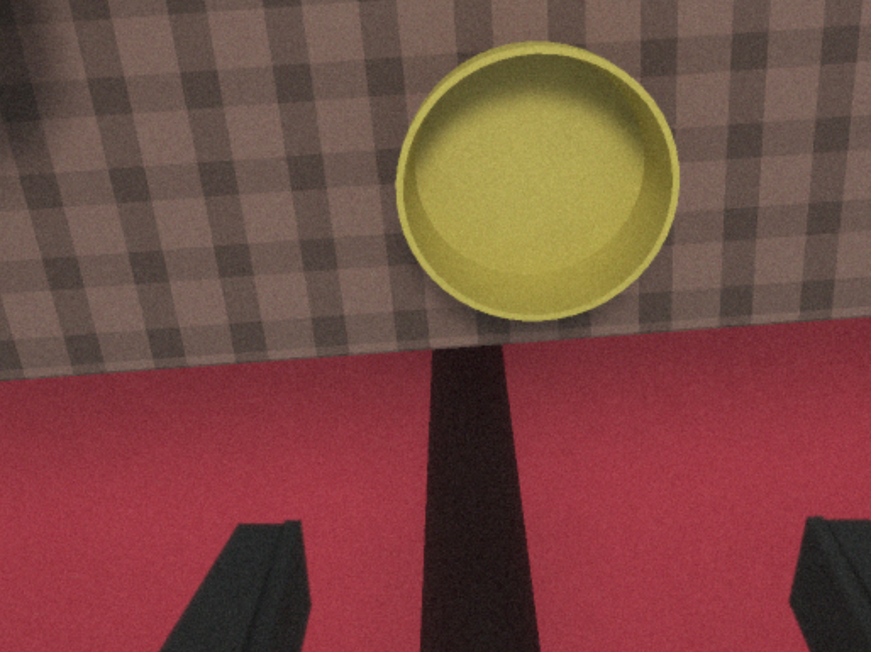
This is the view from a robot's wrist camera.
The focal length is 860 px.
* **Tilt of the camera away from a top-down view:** 25°
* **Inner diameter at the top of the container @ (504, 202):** 8.9 cm
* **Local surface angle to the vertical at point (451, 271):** 4°
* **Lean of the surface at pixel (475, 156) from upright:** 90°
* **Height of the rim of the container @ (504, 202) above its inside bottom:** 3.1 cm
